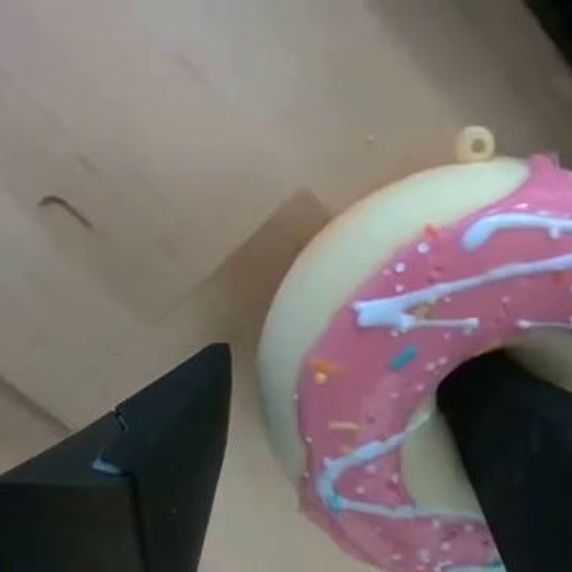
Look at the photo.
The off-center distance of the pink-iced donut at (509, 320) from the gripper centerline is 0.8in right.
